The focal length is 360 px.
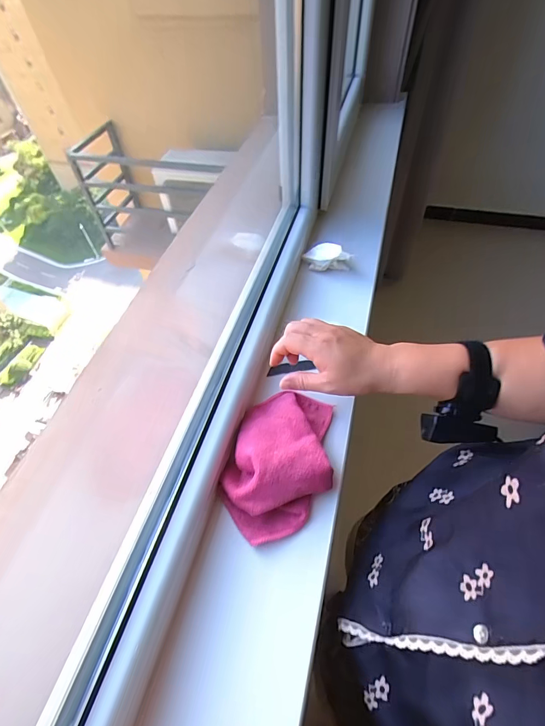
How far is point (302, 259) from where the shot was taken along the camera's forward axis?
60.7 cm

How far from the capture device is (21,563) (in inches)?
15.16

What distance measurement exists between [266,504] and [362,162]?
117.5 centimetres

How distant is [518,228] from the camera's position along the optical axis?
2066 mm

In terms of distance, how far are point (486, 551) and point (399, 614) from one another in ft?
0.323

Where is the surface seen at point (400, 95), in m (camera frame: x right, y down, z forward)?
(0.407, -0.853, 1.145)

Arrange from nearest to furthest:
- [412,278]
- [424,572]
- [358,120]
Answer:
[424,572]
[358,120]
[412,278]

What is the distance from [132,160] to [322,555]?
2.323 metres

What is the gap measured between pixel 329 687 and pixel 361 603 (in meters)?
0.311

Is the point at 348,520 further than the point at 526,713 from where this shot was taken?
Yes

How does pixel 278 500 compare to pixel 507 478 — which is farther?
pixel 278 500

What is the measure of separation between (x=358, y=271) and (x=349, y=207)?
0.944 metres

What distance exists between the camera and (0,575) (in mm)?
378

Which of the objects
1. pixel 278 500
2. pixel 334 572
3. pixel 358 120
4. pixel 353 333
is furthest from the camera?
pixel 358 120

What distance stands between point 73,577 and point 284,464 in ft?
0.840

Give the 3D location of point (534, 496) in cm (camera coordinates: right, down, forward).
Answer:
(15.9, 8.1, 21.8)

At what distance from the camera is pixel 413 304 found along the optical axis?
6.792 ft

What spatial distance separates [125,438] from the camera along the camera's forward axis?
456mm

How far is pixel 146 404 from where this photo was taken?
476 millimetres

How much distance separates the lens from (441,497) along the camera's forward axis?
373 mm

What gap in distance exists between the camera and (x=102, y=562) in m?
0.381

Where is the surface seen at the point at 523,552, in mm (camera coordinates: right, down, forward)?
(152, 115, 217)
